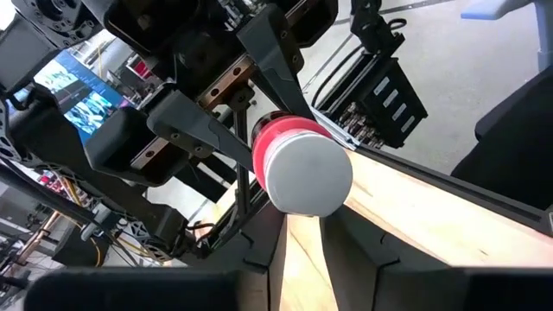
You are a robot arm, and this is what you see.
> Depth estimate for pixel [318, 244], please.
The depth is 16.6 in.
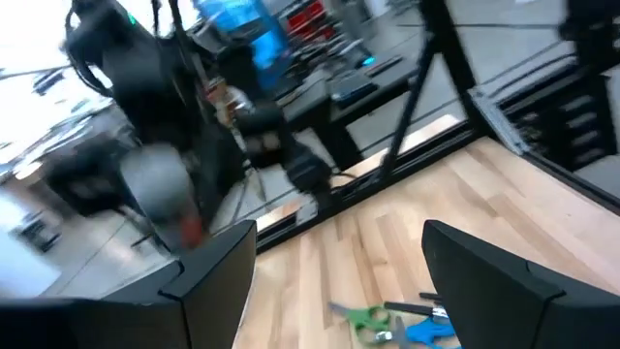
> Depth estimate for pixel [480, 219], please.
The depth is 18.7 in.
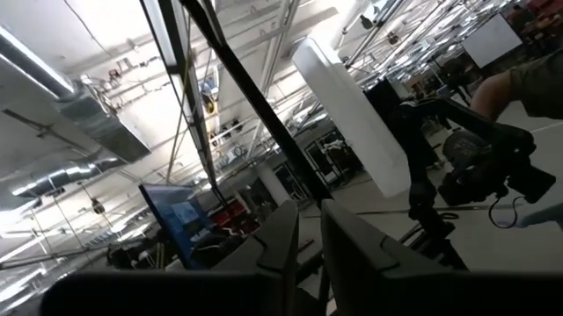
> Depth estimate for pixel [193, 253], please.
The depth is 22.9 in.
